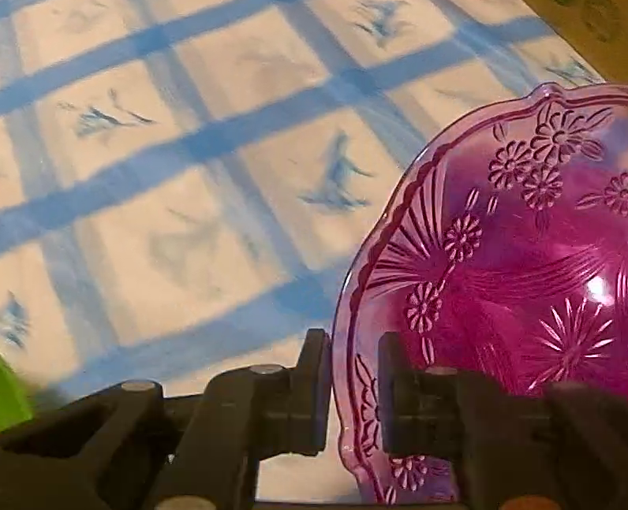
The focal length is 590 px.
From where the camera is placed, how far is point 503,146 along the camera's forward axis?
0.622ft

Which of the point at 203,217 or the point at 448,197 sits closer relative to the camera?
the point at 448,197

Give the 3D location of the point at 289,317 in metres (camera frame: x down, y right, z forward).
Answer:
(0.034, -0.014, 0.318)

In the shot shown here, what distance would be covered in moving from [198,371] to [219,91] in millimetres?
196

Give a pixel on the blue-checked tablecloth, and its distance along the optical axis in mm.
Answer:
[122, 113], 380 mm

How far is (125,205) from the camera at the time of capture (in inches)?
13.61

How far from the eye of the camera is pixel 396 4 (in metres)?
0.442

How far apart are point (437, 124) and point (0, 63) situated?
340mm

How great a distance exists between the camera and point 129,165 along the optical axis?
36.0cm

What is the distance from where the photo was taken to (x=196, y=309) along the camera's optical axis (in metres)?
0.317

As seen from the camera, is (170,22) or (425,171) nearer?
(425,171)

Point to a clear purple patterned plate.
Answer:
(563,269)

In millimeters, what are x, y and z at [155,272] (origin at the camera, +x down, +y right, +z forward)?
(11, -90, 326)

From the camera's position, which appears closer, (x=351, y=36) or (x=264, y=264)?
(x=264, y=264)

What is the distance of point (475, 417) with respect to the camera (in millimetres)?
86

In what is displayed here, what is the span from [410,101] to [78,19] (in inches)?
10.87

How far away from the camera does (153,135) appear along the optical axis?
37.2cm

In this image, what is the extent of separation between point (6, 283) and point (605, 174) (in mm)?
318

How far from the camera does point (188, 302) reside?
31.9 cm
